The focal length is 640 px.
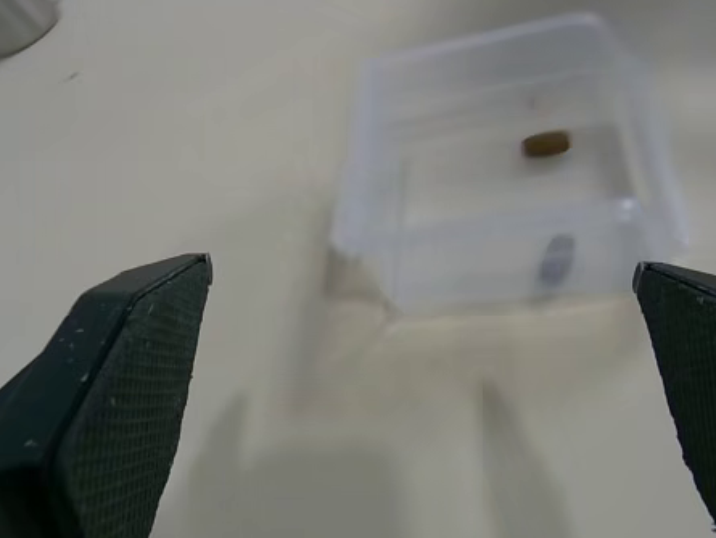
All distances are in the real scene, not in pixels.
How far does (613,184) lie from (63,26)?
0.49 meters

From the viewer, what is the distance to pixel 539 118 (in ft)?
0.88

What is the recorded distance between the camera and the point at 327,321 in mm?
243

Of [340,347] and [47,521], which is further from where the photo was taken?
[340,347]

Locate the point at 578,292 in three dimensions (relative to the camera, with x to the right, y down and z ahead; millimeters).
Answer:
(74, 8, 210)

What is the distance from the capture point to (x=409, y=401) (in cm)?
21.0

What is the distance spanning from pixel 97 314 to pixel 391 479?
14.0 cm

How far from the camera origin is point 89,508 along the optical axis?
6.5 centimetres

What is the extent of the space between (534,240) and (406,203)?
63 millimetres

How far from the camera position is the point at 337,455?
207 millimetres

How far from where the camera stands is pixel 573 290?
21.1 centimetres

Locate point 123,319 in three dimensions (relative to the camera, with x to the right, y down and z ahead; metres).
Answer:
(-0.027, 0.006, 0.074)

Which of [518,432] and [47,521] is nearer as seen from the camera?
[47,521]

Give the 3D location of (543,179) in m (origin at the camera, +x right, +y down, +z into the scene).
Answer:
(0.073, -0.036, 0.248)

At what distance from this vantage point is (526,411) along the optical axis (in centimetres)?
19.3

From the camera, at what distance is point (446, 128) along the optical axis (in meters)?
0.29

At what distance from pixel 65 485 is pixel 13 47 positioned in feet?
1.74

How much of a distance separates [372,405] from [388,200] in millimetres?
93

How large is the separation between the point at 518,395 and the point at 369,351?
2.21 inches

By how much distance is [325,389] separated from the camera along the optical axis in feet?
0.74

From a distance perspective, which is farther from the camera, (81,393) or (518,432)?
(518,432)
